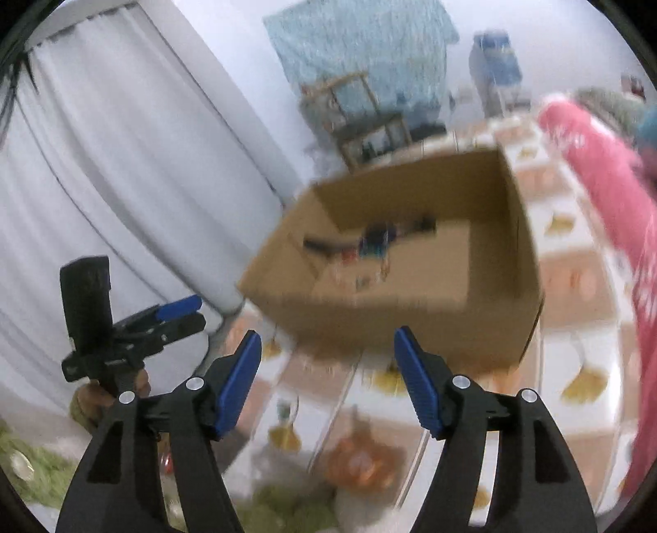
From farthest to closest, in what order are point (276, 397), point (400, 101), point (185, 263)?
1. point (400, 101)
2. point (185, 263)
3. point (276, 397)

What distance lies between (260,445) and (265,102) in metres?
1.72

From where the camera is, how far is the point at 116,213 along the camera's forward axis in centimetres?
85.5

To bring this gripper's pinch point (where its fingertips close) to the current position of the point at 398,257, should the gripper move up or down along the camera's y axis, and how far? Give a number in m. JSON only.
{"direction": "up", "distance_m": 0.055}

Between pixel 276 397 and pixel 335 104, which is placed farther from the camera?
pixel 335 104

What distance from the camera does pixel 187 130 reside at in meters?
1.13

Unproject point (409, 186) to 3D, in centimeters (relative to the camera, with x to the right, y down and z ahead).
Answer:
(10.4, -10.6, 29.1)

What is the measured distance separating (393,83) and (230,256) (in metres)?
1.52

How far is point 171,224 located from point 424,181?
47.89 inches

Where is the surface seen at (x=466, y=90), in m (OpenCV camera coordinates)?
(0.890, -1.155, 1.115)

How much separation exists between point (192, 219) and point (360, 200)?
113.7 cm

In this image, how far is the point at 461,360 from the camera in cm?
19.2

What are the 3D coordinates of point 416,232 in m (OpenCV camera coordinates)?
(0.124, -0.053, 0.330)

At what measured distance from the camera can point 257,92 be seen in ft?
4.17

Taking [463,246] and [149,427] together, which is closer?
[149,427]

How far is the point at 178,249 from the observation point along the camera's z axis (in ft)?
3.66

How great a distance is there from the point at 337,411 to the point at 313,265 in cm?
20.7

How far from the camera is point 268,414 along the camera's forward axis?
24.6cm

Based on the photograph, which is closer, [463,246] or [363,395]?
[363,395]

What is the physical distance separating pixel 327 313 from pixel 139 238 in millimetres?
1203

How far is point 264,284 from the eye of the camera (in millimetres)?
289

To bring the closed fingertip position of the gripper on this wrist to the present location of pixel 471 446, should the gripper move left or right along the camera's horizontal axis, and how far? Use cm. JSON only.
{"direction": "right", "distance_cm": 3.8}

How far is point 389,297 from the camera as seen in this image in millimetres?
282

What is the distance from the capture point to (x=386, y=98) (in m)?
1.38

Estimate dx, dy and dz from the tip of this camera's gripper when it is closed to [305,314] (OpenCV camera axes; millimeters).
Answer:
(-20, 2, 99)

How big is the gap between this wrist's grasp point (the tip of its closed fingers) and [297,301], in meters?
0.08

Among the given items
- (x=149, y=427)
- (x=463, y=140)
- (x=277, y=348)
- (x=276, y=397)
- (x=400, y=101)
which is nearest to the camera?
(x=149, y=427)
